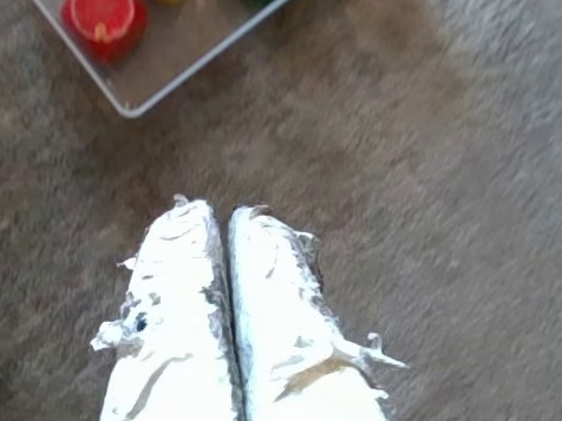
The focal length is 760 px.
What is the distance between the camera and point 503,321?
0.644 meters

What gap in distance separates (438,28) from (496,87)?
0.214ft

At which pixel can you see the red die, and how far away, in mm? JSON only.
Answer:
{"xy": [103, 15], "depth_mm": 543}

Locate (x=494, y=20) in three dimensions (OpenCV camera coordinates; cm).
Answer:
(16.1, -14.6, 64.1)

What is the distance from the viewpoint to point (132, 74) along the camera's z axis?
23.09 inches

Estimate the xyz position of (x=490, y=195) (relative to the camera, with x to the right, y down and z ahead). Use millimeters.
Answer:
(162, -10, 641)

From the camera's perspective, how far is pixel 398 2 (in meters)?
0.629

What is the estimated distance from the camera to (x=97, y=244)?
592mm

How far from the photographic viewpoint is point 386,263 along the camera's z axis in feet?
2.059

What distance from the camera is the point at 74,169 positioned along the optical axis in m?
0.590

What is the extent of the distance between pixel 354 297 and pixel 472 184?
0.424 ft

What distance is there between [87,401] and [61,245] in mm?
129

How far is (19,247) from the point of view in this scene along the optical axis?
583 mm

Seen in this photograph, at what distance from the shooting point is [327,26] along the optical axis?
621mm

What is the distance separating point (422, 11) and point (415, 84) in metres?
0.057
